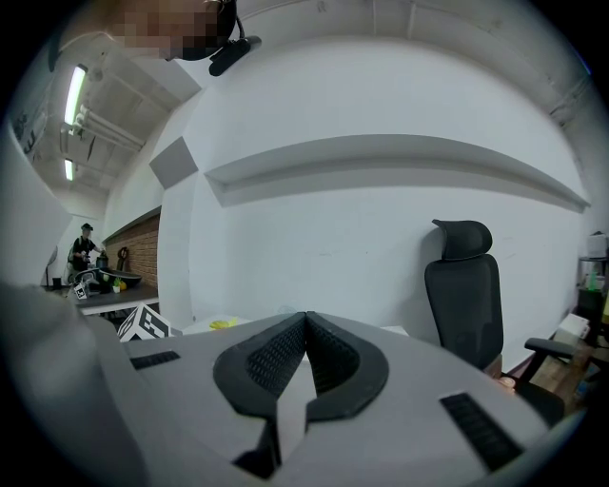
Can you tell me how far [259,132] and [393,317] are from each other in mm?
1017

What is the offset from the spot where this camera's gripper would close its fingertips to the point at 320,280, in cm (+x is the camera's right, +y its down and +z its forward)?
(6.6, 11.2, 49.3)

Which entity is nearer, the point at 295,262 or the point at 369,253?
the point at 369,253

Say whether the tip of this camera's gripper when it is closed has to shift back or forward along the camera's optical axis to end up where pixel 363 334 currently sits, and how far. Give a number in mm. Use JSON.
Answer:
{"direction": "back", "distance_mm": 35}

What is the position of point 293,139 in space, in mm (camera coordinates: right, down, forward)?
(-52, -415, 511)

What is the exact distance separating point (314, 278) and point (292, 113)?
0.756 m

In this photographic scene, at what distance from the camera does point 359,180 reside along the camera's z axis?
0.598 meters

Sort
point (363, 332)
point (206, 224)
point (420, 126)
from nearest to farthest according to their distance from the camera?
1. point (363, 332)
2. point (420, 126)
3. point (206, 224)

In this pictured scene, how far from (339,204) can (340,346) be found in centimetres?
59.9

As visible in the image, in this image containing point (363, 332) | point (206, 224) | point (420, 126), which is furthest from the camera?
point (206, 224)

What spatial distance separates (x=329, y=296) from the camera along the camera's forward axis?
0.584 meters

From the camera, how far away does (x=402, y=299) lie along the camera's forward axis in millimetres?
515

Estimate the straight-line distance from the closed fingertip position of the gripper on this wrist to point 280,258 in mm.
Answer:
554

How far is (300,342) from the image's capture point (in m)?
0.094

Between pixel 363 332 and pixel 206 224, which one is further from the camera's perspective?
pixel 206 224

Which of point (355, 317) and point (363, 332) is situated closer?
point (363, 332)

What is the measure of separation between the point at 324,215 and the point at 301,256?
0.208 m

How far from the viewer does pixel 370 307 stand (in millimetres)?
542

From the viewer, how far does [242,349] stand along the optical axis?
0.056 m

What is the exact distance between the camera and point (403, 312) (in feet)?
1.666

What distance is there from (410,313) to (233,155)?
3.497 feet

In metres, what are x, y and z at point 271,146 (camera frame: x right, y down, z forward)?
(-0.145, -0.396, 0.530)

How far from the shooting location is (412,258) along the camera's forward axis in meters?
0.522

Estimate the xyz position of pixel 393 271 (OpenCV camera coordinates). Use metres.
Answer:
(0.359, 0.124, 0.536)

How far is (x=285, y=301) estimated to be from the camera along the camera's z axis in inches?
24.56

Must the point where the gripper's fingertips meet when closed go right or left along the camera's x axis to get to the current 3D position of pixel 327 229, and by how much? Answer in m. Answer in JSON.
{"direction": "right", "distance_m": 0.099}

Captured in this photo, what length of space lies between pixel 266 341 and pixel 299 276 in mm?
564
